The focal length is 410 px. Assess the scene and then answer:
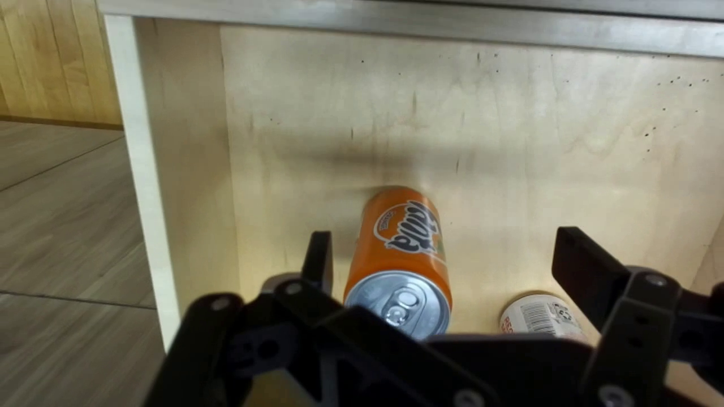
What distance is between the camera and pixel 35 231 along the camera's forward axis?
21.12 inches

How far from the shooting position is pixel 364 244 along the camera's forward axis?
0.766ft

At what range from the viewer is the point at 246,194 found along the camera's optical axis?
1.008ft

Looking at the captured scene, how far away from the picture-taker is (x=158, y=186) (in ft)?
0.685

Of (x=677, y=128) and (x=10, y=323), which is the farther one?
(x=10, y=323)

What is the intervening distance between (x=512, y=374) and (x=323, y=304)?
47mm

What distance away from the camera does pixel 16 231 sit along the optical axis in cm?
53.4

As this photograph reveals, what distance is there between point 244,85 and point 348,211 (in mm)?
112

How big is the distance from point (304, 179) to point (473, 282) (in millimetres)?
152

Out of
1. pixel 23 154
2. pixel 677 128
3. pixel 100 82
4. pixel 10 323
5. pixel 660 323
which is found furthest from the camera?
pixel 100 82

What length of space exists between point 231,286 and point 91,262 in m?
0.269

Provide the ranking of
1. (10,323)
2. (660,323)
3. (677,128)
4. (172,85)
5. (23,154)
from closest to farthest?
(660,323) < (172,85) < (677,128) < (10,323) < (23,154)

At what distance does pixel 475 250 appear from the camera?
1.012 feet

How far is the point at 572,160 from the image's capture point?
0.274m

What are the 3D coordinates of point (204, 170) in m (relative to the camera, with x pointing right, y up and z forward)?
(-0.101, 0.018, 0.258)

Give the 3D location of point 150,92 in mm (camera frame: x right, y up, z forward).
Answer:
(-101, 50, 195)

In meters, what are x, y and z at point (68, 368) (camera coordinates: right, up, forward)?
(-0.248, -0.142, 0.345)

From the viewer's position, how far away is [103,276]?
1.511 feet

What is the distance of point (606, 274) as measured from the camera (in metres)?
0.126

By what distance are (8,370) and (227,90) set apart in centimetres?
30.1

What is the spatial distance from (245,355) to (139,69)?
147 mm

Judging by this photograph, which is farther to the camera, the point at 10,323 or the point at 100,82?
the point at 100,82

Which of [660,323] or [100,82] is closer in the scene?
[660,323]
